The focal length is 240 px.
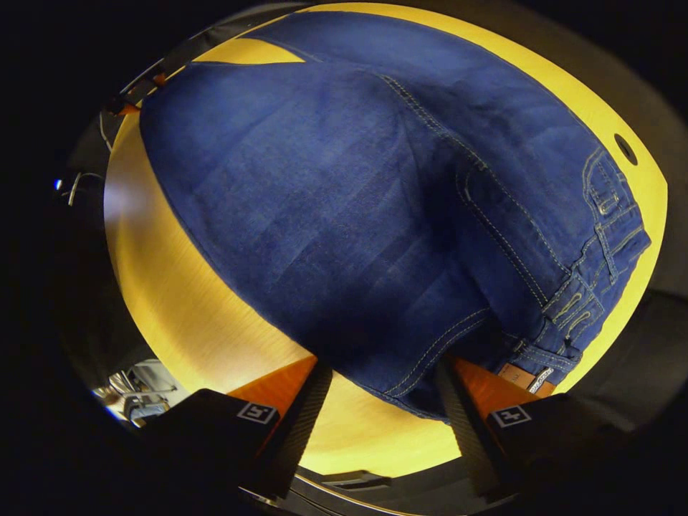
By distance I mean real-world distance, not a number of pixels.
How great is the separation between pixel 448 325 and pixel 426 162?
10.4 centimetres

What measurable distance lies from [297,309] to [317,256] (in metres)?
0.034

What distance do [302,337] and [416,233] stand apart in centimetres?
8.7

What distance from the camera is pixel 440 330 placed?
113 mm

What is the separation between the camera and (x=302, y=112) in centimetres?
10.6

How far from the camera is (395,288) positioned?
0.114 m

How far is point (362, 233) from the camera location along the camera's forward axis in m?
0.112

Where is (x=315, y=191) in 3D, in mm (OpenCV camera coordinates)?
(-15, -38, 111)

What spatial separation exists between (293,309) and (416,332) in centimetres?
6.7

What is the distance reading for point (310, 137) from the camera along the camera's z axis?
0.107 meters

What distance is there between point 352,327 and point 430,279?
5.1cm

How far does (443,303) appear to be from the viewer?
0.116 m

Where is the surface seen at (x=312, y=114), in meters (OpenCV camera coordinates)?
(-0.022, -0.093, 0.106)

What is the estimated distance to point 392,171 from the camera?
108 mm

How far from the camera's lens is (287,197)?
0.111 meters

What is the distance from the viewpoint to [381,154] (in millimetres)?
107

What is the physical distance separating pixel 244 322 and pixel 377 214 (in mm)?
102

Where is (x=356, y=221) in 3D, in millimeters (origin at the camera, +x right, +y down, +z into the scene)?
(6, -21, 112)
